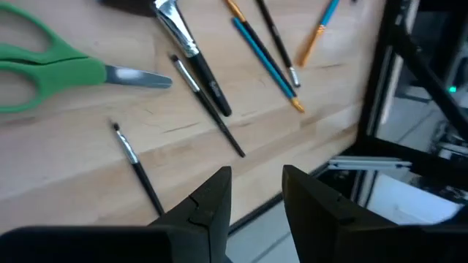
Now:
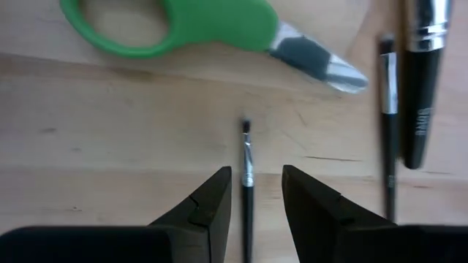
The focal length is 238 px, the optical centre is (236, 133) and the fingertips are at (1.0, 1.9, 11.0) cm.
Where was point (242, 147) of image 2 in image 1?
[119, 140]
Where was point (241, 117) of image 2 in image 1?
[109, 122]
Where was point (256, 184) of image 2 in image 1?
[140, 160]
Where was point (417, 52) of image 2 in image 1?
[190, 57]
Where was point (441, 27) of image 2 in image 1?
[192, 43]
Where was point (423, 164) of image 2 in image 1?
[231, 111]
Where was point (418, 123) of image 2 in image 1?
[214, 90]
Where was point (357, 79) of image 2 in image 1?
[166, 80]
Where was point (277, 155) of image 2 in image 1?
[145, 137]
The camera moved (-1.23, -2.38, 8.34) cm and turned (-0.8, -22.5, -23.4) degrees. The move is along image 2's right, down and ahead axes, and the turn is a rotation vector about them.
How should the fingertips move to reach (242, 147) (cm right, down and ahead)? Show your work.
In image 1: (119, 140)
Lens distortion: small
Corrected for the turn = (119, 140) rotated by (0.8, 22.5, 23.4) degrees = (225, 112)
Shift in y = 112 - 147 = -35 px
Pixels from centre = 112 - 133 = -21 px
Depth = (focal length · move down - pixels from centre · move ahead) / shift = (238 · (-2.38) - (-21) · 8.34) / (-35) = (-566.44 - (-175.14)) / (-35) = -391.3 / (-35) = 11.2 cm
Right of the camera = (x - centre x) · depth / focal length = (242 - 236) · 11.2 / 238 = 0.3 cm
Down from the camera = (y - centre y) · depth / focal length = (147 - 133) · 11.2 / 238 = 0.7 cm
From the fingertips = (right, down, depth) - fingertips = (0.3, 0.7, 11.2) - (1.0, 1.9, 11.0) = (-0.7, -1.2, 0.2) cm
Between the fingers? maybe
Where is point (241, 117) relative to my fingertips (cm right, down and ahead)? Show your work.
In image 1: (109, 122)
Lens distortion: small
Corrected for the turn = (109, 122) rotated by (0.8, 22.5, 23.4) degrees = (224, 93)
Shift in y = 93 - 117 = -24 px
Pixels from centre = 93 - 133 = -40 px
Depth = (focal length · move down - pixels from centre · move ahead) / shift = (238 · (-2.38) - (-40) · 8.34) / (-24) = (-566.44 - (-333.6)) / (-24) = -232.84 / (-24) = 9.7 cm
Right of the camera = (x - centre x) · depth / focal length = (241 - 236) · 9.7 / 238 = 0.2 cm
Down from the camera = (y - centre y) · depth / focal length = (117 - 133) · 9.7 / 238 = -0.7 cm
From the fingertips = (right, down, depth) - fingertips = (0.2, -0.7, 9.7) - (1.0, 1.9, 11.0) = (-0.8, -2.6, -1.3) cm
Between the fingers? no
